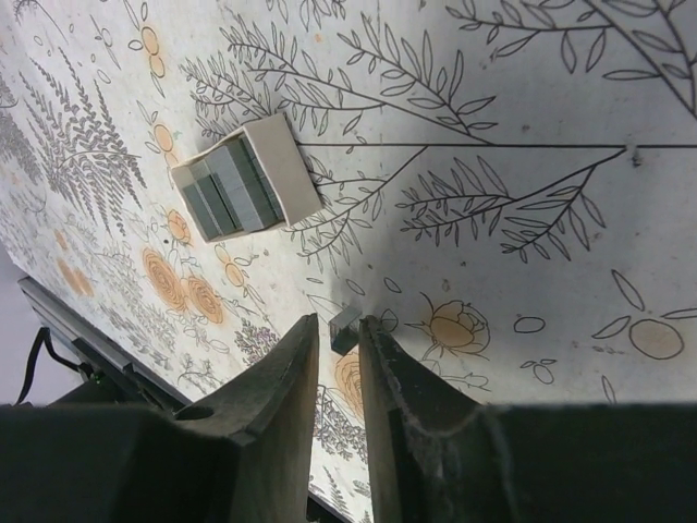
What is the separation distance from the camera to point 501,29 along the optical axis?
8.5 centimetres

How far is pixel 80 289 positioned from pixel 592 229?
0.425 meters

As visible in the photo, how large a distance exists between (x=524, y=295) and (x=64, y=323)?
1.907ft

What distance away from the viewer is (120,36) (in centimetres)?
17.0

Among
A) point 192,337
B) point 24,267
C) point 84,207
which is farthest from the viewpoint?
point 24,267

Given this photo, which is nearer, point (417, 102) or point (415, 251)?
point (417, 102)

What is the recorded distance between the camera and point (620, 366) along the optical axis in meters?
0.100

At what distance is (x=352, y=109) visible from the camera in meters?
0.115

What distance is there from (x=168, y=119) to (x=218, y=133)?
0.100 feet

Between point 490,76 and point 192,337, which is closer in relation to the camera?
point 490,76

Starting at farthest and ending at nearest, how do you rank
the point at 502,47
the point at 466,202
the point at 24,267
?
the point at 24,267
the point at 466,202
the point at 502,47

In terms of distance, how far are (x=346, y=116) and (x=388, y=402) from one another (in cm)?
7.1

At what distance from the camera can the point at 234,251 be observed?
18.8 centimetres

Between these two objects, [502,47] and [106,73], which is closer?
[502,47]

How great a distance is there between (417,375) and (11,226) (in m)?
0.543

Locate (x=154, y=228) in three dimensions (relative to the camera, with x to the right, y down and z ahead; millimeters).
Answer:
(-97, -17, 233)

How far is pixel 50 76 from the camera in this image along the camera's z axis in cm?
23.1

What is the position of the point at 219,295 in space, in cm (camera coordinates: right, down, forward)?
(-6.0, 1.6, 21.8)

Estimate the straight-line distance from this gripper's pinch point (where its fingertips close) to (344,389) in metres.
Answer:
0.044

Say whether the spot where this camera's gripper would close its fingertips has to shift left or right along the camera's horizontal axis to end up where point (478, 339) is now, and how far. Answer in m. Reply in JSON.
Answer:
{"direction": "right", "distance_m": 0.037}

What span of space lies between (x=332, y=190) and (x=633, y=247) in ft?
0.248

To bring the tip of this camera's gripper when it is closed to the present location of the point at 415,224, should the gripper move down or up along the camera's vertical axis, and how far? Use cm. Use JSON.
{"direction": "up", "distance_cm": 2.9}

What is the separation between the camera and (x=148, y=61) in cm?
16.5

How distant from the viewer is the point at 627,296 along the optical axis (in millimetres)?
92

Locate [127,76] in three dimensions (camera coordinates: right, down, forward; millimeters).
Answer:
(-85, -71, 180)

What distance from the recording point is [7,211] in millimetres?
467

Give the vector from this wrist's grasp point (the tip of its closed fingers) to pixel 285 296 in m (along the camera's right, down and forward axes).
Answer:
(-0.021, -0.007, 0.029)
